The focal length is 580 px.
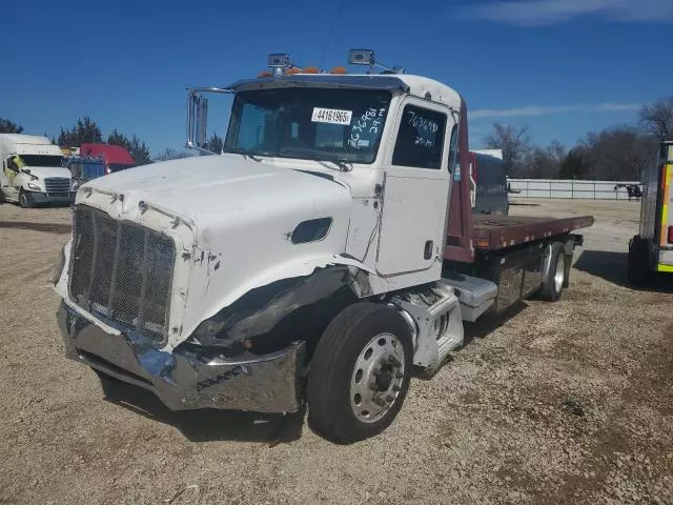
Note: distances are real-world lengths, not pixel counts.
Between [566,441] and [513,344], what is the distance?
242cm

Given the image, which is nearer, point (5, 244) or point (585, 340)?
point (585, 340)

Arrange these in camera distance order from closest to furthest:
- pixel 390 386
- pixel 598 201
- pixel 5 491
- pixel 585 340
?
pixel 5 491
pixel 390 386
pixel 585 340
pixel 598 201

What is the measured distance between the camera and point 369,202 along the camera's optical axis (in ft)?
14.4

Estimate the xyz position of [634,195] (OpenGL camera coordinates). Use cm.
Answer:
(2326, 447, -4506)

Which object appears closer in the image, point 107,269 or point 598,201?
point 107,269

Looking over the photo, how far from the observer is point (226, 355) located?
3.56m

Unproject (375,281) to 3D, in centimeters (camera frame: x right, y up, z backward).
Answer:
(31, -22, -449)

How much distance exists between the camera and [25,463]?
3.81 metres

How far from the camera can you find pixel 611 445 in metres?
4.25

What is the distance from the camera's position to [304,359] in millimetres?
3812

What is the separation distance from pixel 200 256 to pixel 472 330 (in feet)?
15.2

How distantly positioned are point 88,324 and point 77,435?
36.1 inches

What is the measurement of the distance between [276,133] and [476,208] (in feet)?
39.2

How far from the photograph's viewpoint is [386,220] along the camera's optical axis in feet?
15.0

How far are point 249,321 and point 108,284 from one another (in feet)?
3.37

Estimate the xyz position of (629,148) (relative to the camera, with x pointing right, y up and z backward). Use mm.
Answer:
(37297, 13191, -73562)

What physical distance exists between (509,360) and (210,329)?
375 centimetres

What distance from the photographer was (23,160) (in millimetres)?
24453

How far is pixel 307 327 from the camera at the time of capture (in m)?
4.07

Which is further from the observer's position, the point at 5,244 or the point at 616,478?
the point at 5,244

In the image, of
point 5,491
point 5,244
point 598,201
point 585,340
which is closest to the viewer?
point 5,491

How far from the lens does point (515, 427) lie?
450 centimetres
